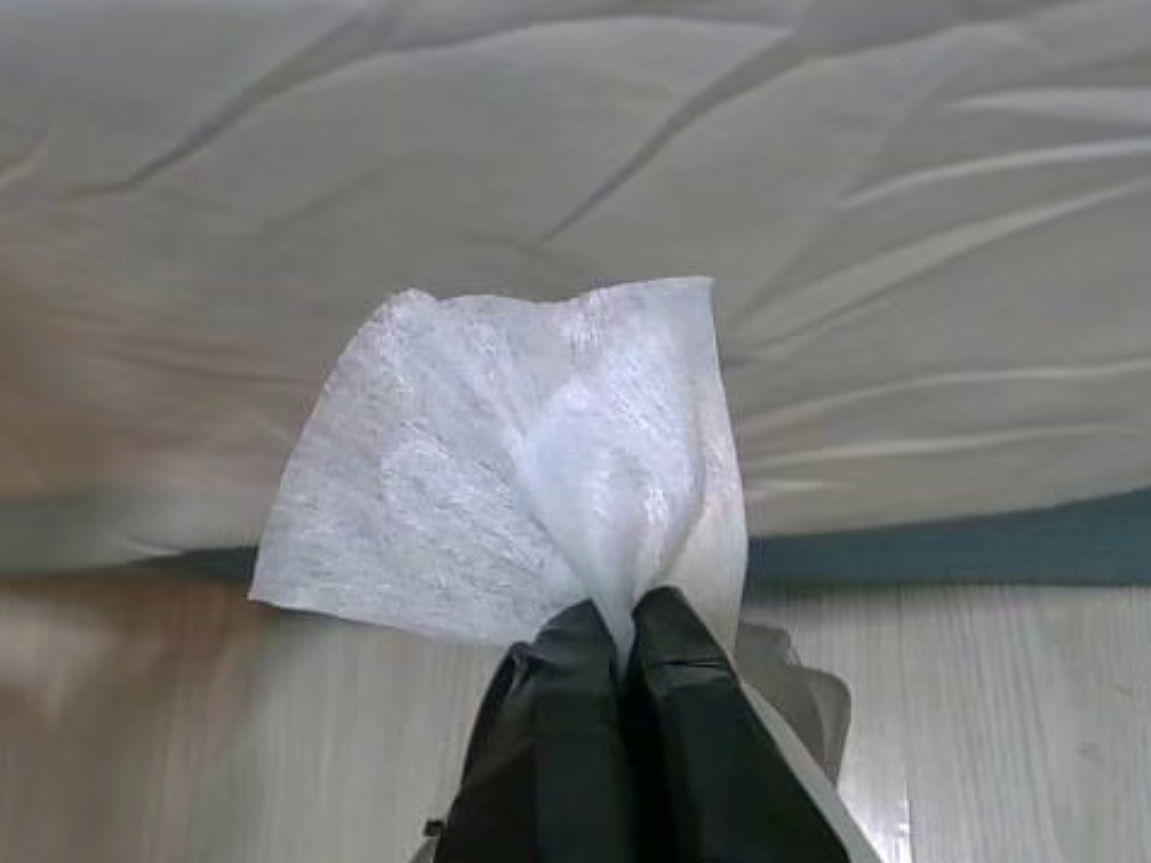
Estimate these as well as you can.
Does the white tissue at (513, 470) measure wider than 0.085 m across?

No.

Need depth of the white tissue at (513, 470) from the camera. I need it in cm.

Close to 11.3 cm.

